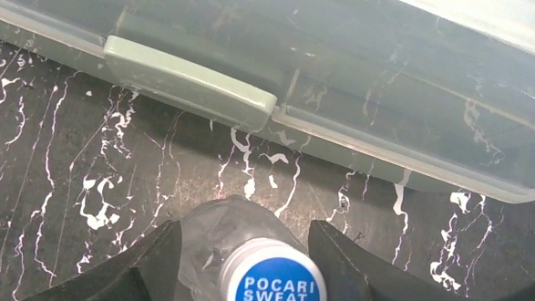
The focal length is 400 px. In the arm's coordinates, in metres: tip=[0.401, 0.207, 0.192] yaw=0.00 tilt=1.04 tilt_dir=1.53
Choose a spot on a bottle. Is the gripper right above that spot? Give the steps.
Bottle: at (250, 274)
Where the gripper would land: (244, 227)
Offset right in the picture ≈ -0.001 m
Offset up in the picture ≈ -0.015 m
Picture right, in the arm's axes = (cos(yaw), sin(yaw)) = (cos(0.00), sin(0.00)) = (1.000, 0.000)
Picture up, in the arm's axes = (-sin(yaw), cos(yaw)) = (0.000, 1.000)
Move = offset right × picture right + offset up × picture up = -0.001 × (1.000, 0.000) + (-0.015) × (0.000, 1.000) = (-0.001, -0.015) m
New position = tip + move = (0.401, 0.207) + (-0.001, -0.015) = (0.400, 0.192) m
Length of the move = √((-0.001)² + (-0.015)²) = 0.015 m
Lined up (within 0.02 m)? 0.015 < 0.02, so yes
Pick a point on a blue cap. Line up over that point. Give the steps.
Blue cap: at (273, 291)
Where the gripper would land: (244, 227)
Offset right in the picture ≈ 0.005 m
Offset up in the picture ≈ -0.019 m
Picture right, in the arm's axes = (cos(yaw), sin(yaw)) = (cos(0.00), sin(0.00)) = (1.000, 0.000)
Picture up, in the arm's axes = (-sin(yaw), cos(yaw)) = (0.000, 1.000)
Move = offset right × picture right + offset up × picture up = 0.005 × (1.000, 0.000) + (-0.019) × (0.000, 1.000) = (0.005, -0.019) m
New position = tip + move = (0.401, 0.207) + (0.005, -0.019) = (0.406, 0.188) m
Length of the move = √(0.005² + (-0.019)²) = 0.01965 m
Lined up already (within 0.02 m)? 0.01965 < 0.02, so yes
